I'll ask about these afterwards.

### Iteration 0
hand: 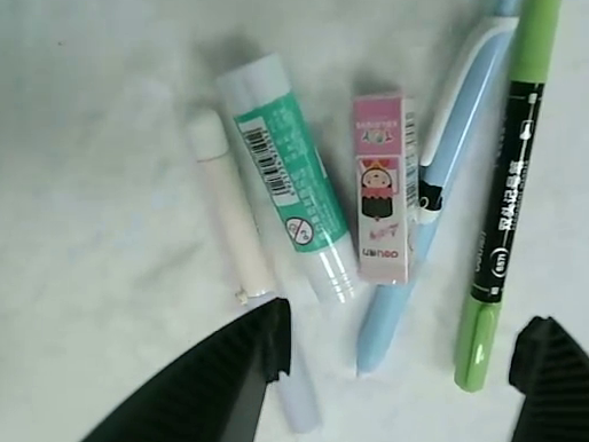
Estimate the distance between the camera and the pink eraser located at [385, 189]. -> 15.3 cm
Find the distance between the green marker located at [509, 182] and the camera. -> 16.5 cm

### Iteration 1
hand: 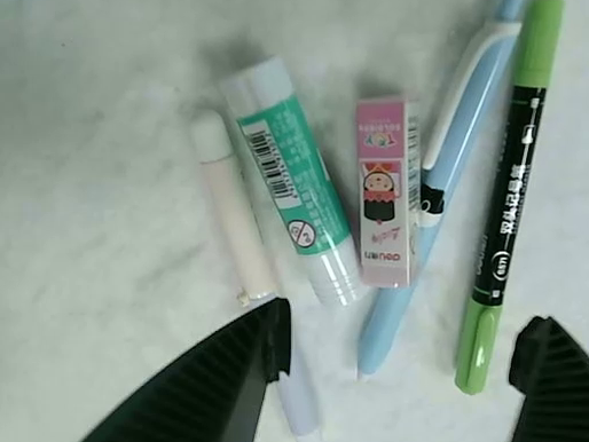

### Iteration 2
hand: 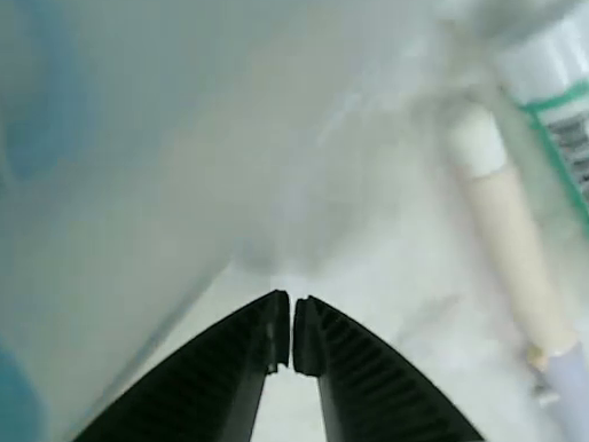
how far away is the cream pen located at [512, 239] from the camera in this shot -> 11.5 cm
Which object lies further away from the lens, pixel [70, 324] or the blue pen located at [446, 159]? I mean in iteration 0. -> pixel [70, 324]
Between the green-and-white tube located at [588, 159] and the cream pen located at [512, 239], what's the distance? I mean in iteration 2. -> 2.4 cm
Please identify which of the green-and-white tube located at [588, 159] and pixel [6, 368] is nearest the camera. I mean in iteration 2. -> the green-and-white tube located at [588, 159]
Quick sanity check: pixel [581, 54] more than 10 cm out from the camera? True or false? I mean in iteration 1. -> true
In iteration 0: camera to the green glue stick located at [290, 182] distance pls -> 15.2 cm
